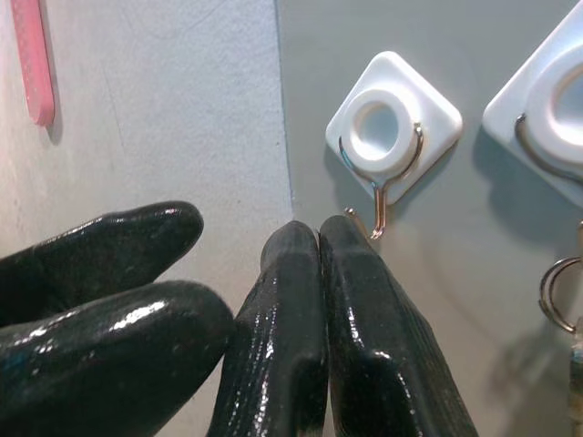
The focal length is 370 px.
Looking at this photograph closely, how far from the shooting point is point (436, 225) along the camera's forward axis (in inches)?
4.45

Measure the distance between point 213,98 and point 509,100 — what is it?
0.504 ft

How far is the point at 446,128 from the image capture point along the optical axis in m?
0.11

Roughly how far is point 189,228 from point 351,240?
0.245 feet

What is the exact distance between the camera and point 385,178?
0.12m

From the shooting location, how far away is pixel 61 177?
1.555ft

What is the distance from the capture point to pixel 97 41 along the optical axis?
1.094ft

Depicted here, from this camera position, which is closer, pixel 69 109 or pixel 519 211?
pixel 519 211

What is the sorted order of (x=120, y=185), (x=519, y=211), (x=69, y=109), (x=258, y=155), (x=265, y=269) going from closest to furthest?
1. (x=265, y=269)
2. (x=519, y=211)
3. (x=258, y=155)
4. (x=120, y=185)
5. (x=69, y=109)

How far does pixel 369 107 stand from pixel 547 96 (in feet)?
0.16

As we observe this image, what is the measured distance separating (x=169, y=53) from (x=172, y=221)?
15.2cm

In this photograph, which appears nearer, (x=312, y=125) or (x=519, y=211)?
(x=519, y=211)

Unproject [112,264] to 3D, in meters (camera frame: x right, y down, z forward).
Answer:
(-0.065, 0.019, 0.136)

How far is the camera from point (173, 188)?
0.25 m

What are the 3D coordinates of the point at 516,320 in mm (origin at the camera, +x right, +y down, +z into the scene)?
(62, 29, 100)

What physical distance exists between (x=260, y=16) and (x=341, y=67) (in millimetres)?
63

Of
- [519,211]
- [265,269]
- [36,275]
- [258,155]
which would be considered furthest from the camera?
[258,155]

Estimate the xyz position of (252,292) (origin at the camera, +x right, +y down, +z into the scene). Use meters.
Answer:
(-0.007, 0.016, 0.072)

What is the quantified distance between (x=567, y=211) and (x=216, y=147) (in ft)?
0.55

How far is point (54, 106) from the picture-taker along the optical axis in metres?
0.47

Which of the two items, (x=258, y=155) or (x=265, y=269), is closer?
(x=265, y=269)

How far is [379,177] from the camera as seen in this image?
0.401ft

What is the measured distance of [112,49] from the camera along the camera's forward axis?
30.9 cm
